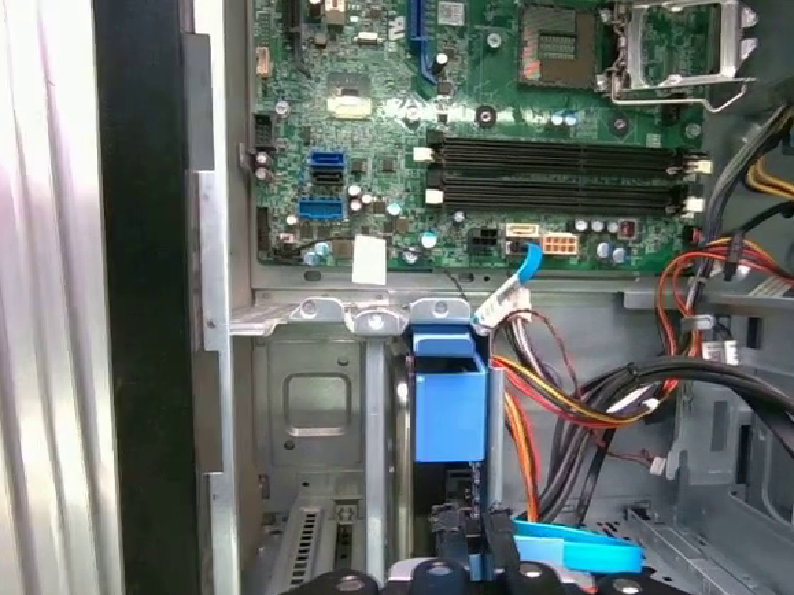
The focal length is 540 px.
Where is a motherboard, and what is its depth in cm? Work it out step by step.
Location: (446, 129)
Edges: (254, 132), (701, 137)
Size in pixels = √((701 − 254)² + (137 − 132)²) = 447 px
Actual size ≈ 24.8 cm
Distance from the camera = focal length × actual size / size in pixels = 540 × 24.8 / 447 = 30.0 cm
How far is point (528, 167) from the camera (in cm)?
29.5
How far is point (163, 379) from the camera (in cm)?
13.2
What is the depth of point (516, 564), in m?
0.120
